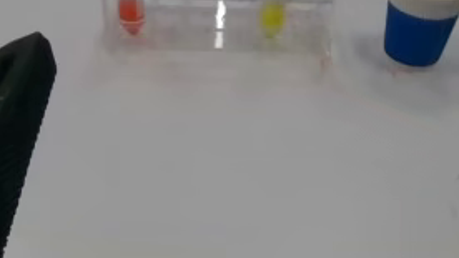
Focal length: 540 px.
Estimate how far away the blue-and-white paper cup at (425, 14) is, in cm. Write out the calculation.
Actual span ≈ 6.3 cm
Opposite edges: (388, 12), (456, 17)
Span in the image = √((456 − 388)² + (17 − 12)²) = 68 px
Depth = focal length × actual span / span in the image = 540 × 6.3 / 68 = 50.0 cm
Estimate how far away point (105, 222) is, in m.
0.41
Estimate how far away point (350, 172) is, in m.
0.45
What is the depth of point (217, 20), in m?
0.58
